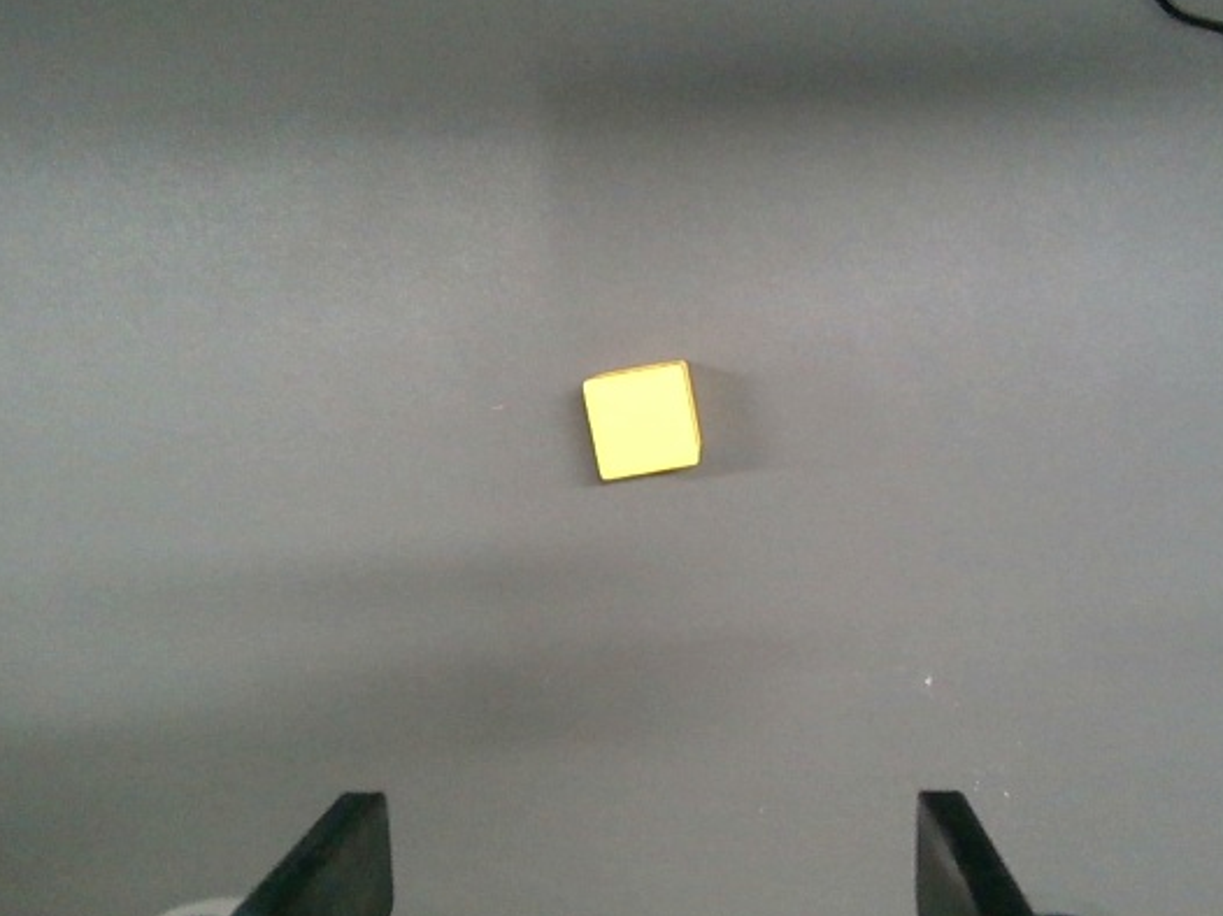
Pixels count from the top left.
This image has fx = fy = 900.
Question: Looking at the picture, what's the actual width of the yellow cube?
Answer: I'd put it at 0.050 m.

